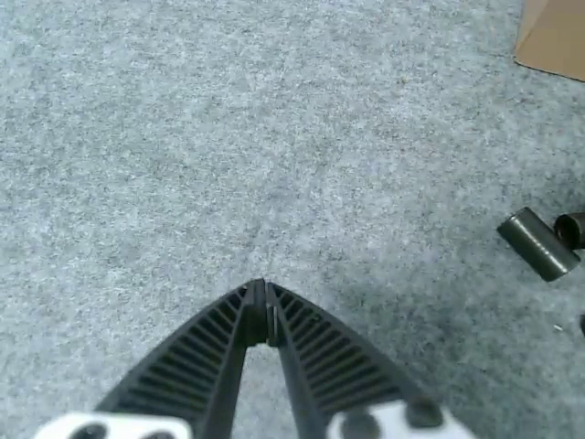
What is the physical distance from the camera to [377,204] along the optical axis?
0.218 meters

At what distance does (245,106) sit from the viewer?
24.2 cm

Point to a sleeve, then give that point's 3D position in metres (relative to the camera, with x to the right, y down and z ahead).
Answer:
(539, 243), at (0.116, 0.011, 0.193)

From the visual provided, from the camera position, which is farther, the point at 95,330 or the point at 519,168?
the point at 519,168

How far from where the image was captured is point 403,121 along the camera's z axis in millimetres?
237

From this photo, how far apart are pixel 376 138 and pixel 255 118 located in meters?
0.070

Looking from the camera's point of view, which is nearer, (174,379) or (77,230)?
(174,379)

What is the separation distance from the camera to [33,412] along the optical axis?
7.27 inches

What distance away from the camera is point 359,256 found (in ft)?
0.682

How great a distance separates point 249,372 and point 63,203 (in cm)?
13.4

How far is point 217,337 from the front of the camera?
0.102 meters

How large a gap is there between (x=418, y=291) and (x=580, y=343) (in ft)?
0.251

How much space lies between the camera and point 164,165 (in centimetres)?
22.9

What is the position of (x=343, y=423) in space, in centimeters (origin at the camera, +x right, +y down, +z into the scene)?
(0.9, 3.6, 7.3)

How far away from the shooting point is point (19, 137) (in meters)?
0.239

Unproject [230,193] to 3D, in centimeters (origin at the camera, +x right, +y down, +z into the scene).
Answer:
(-3.3, -1.4, 22.2)

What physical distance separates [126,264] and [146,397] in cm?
14.1

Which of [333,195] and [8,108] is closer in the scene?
[333,195]
